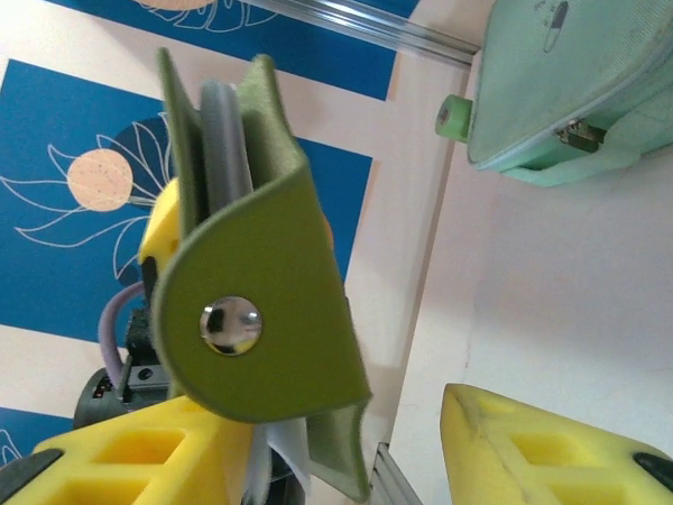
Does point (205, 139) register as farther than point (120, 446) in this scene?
Yes

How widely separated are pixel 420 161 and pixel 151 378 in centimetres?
69.5

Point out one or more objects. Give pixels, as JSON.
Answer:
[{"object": "silver snap button", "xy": [231, 322]}, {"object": "card holder", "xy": [265, 302]}]

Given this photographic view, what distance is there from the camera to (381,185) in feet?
2.59

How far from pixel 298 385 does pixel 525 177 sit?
0.43m

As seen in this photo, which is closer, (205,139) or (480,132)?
(205,139)

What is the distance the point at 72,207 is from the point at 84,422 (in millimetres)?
572

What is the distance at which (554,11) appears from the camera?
36.6 centimetres

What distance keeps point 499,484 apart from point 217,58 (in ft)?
2.65

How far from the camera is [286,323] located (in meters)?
0.07

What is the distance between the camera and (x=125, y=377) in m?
0.18

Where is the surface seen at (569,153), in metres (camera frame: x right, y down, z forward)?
(0.188, -0.080, 0.351)

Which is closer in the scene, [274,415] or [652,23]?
[274,415]

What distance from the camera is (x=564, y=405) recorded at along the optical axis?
0.37 meters

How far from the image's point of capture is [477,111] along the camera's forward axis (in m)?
0.47

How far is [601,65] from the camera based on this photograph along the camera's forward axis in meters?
0.29

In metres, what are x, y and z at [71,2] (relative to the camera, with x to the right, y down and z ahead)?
(-0.431, -0.406, 0.708)

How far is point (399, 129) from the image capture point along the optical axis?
0.80 m
